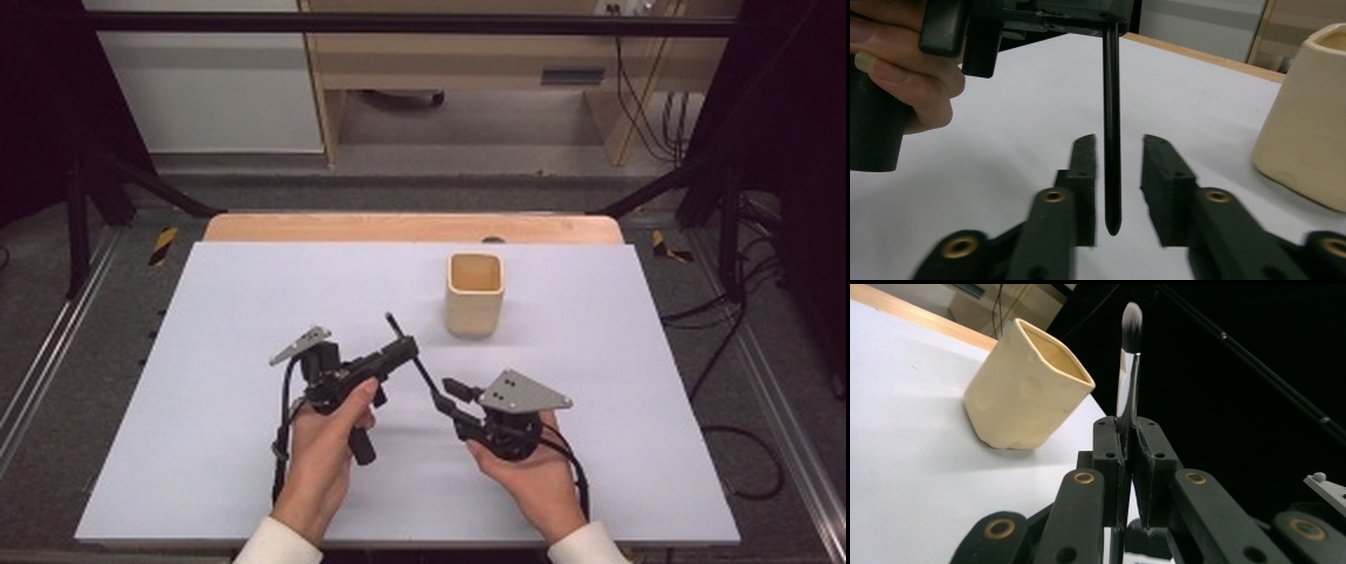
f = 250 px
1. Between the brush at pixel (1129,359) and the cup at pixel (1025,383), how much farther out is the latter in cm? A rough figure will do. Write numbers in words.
thirteen centimetres
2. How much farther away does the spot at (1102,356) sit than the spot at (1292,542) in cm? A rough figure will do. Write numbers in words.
one hundred thirty-eight centimetres
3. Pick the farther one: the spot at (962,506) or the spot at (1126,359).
the spot at (962,506)
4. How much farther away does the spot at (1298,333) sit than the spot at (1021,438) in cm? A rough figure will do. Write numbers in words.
sixty-four centimetres
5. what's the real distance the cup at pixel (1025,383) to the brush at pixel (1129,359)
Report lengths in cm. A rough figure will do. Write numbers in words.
fifteen centimetres
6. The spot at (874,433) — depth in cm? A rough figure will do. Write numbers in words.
eighteen centimetres
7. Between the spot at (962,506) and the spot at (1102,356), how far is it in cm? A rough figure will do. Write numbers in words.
one hundred thirty-two centimetres
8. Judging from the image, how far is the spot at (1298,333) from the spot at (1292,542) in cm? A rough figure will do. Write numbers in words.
one hundred fourteen centimetres
